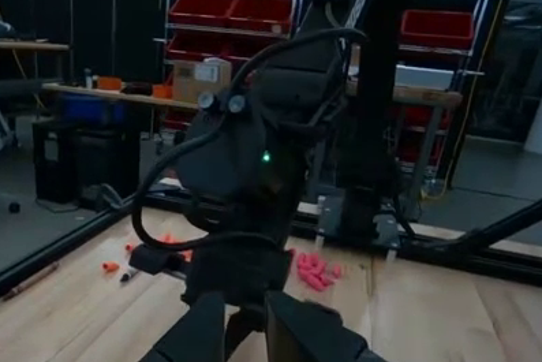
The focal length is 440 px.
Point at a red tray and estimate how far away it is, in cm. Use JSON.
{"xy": [261, 12], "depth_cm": 352.2}
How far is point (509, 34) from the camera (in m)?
4.793
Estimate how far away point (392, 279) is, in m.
0.607
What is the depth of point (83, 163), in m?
3.023
